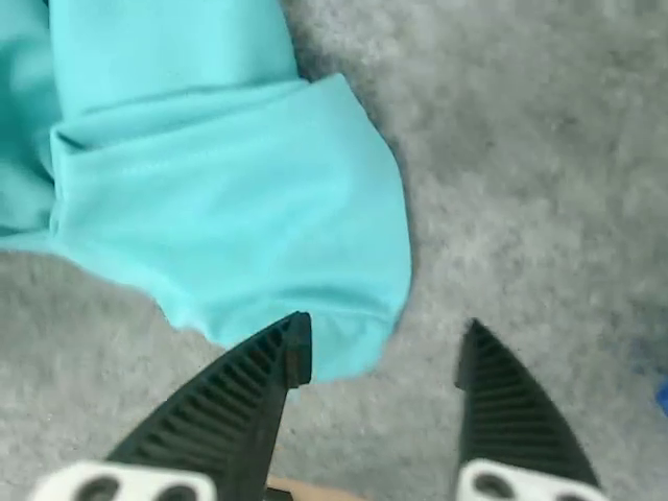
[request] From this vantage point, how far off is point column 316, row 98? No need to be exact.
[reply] Roughly 0.16 meters
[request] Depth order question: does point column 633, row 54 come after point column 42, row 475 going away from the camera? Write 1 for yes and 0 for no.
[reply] 0
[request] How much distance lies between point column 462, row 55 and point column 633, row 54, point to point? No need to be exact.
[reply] Roughly 0.06 meters
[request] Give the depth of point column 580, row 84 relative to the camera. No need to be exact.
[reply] Roughly 0.17 meters
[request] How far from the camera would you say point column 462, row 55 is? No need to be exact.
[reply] Roughly 0.16 meters
